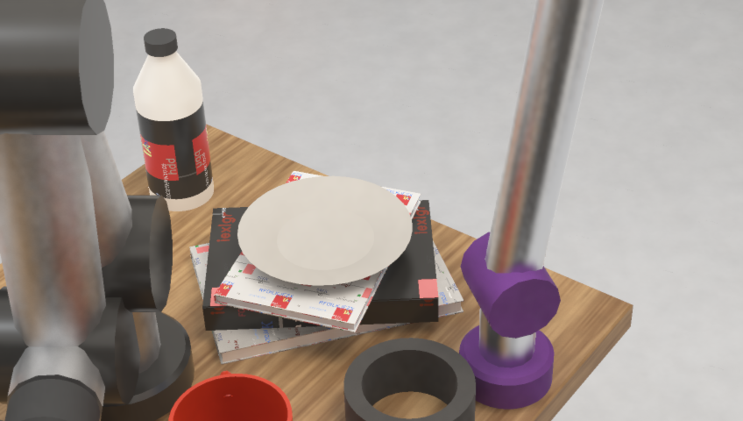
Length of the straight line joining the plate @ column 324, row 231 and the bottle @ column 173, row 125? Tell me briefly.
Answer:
About 0.6ft, straight-line.
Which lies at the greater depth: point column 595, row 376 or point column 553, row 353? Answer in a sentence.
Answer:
Point column 595, row 376 is farther.
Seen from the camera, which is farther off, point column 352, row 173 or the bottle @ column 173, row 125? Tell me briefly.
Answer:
Looks like point column 352, row 173.
